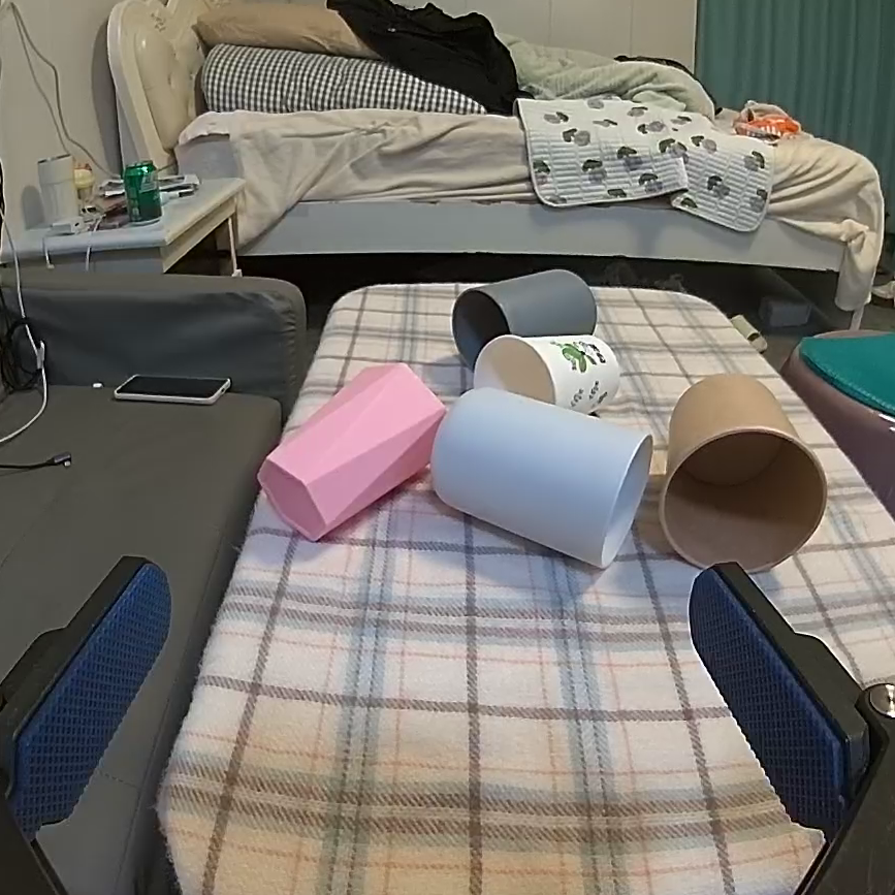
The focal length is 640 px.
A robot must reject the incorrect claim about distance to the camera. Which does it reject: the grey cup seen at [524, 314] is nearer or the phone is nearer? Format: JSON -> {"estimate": "the phone is nearer"}
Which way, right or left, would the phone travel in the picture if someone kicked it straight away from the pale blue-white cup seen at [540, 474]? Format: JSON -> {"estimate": "left"}
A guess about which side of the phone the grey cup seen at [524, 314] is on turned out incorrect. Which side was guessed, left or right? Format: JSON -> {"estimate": "left"}
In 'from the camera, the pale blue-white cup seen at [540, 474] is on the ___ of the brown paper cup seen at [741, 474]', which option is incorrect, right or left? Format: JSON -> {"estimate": "right"}
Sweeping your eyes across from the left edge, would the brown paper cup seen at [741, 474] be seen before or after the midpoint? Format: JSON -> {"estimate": "after"}
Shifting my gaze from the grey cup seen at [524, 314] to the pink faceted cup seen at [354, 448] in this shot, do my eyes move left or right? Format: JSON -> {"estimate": "left"}
